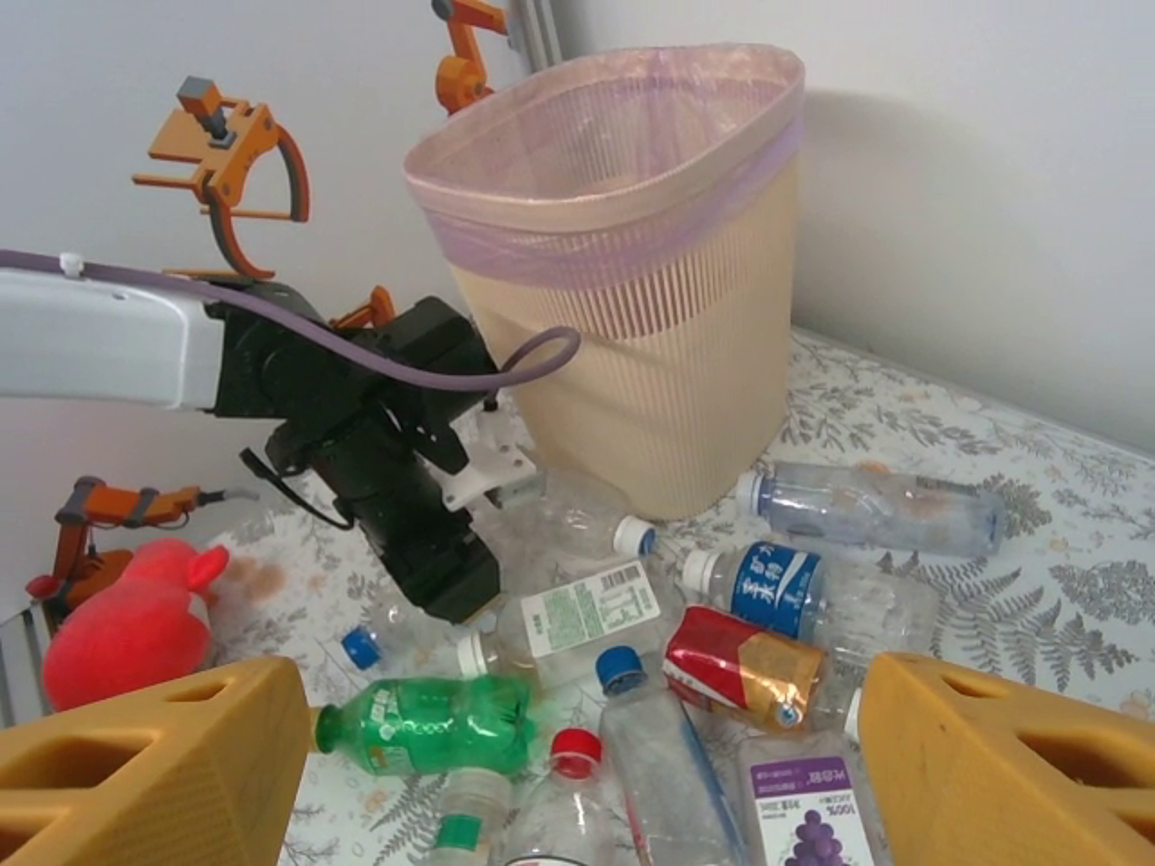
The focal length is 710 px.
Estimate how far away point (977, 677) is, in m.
0.083
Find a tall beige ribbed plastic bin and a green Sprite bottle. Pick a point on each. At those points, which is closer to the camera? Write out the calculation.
Tall beige ribbed plastic bin: pixel (610, 197), depth ≈ 38.6 cm
Green Sprite bottle: pixel (406, 726), depth ≈ 44.9 cm
Compare the depths: 38.6 < 44.9
Closer: tall beige ribbed plastic bin
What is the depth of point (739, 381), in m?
0.542
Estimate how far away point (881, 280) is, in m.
0.696
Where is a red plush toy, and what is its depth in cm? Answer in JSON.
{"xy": [138, 635], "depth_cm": 51.7}
